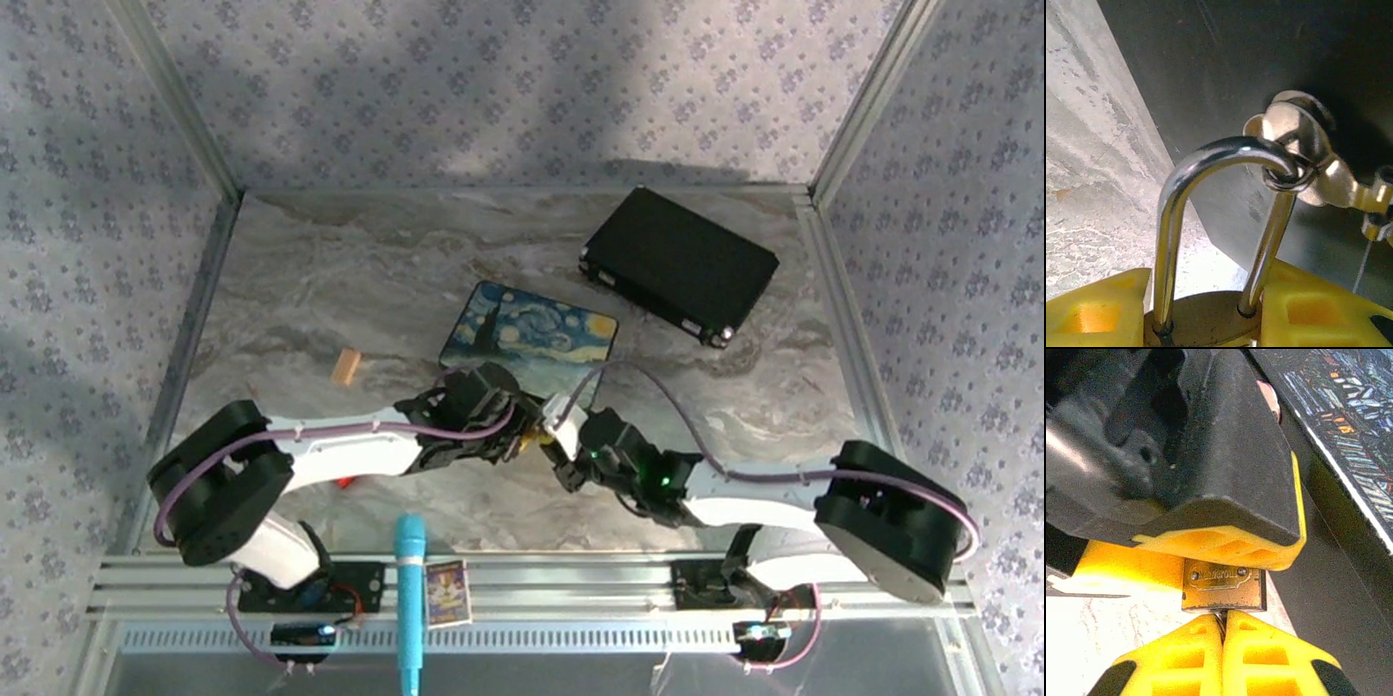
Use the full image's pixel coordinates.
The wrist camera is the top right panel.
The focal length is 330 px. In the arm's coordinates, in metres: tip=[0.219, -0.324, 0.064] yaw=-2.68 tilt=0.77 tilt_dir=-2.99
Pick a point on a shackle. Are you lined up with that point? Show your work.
Shackle: pixel (1173, 200)
Where the gripper would land, going straight down: (1108, 194)
Error right in the image ≈ -0.010 m, after correcting for the viewing angle (in raw pixels, the point is right of the landing spot)
Error up in the image ≈ 0.044 m
Image right, in the arm's axes = (cos(yaw), sin(yaw)) = (cos(-2.68), sin(-2.68)) = (-0.895, -0.445)
Image up, in the arm's axes = (-sin(yaw), cos(yaw)) = (0.445, -0.895)
Move = error right × image right + error up × image up = -0.010 × (-0.895, -0.445) + 0.044 × (0.445, -0.895) = (0.029, -0.035) m
New position = tip + move = (0.219, -0.324) + (0.029, -0.035) = (0.248, -0.359) m
Length of the move = √(0.029² + (-0.035)²) = 0.045 m
Lined up (within 0.02 m)? 0.045 ≥ 0.02, so no
